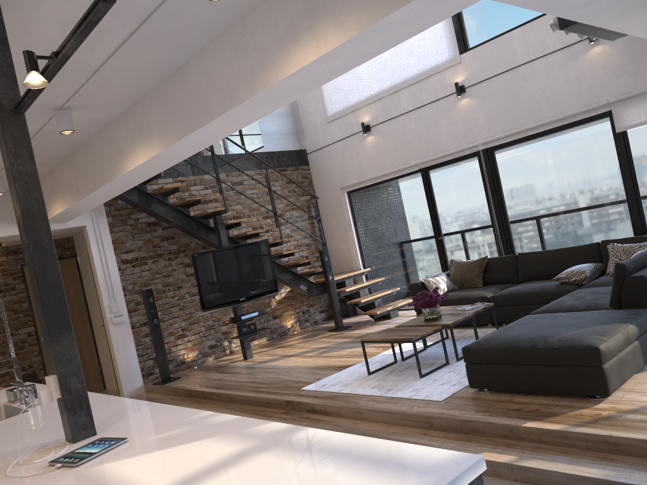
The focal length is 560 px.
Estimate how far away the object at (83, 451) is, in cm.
215.3
